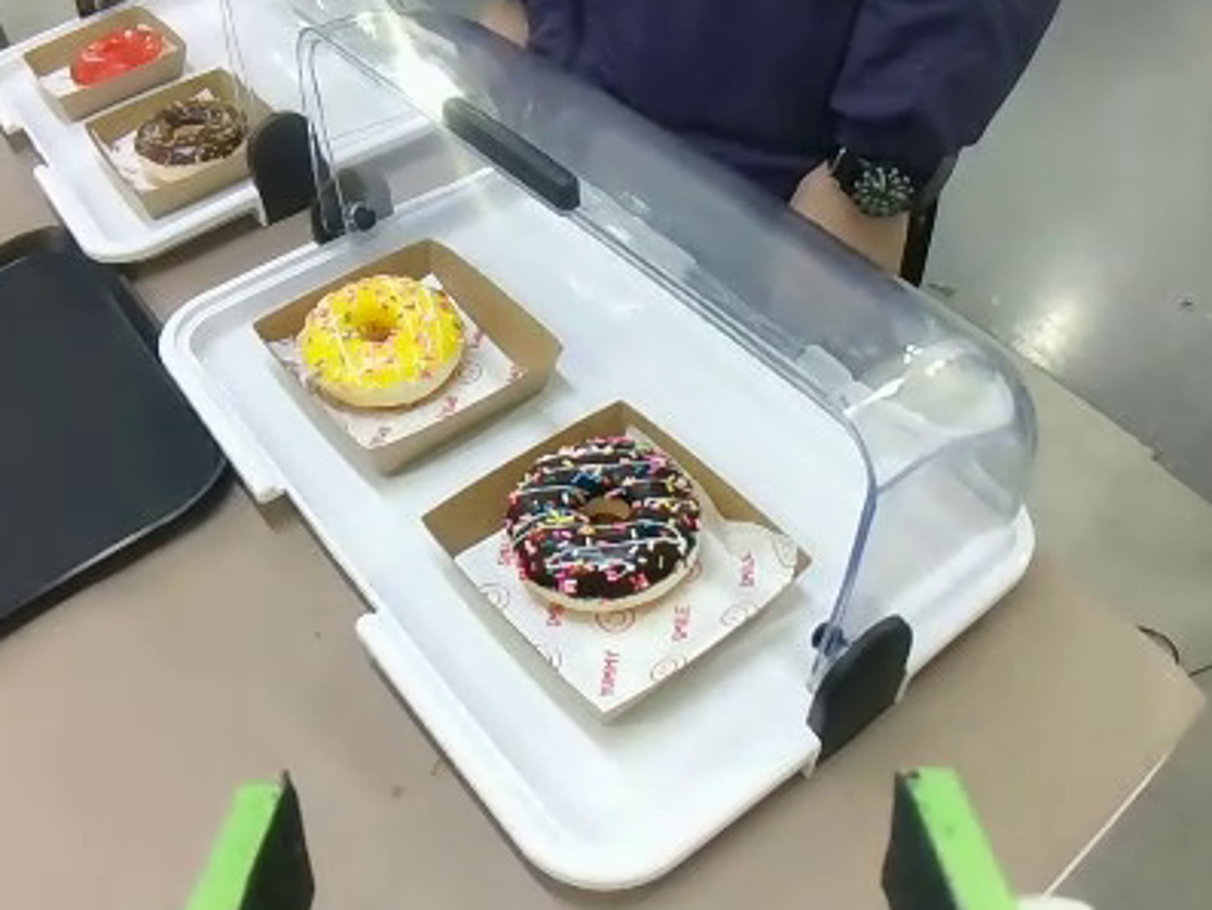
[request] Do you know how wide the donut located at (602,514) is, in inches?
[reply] Approximately 3.5 inches.
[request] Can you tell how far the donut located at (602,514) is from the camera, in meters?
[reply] Approximately 0.523 meters.
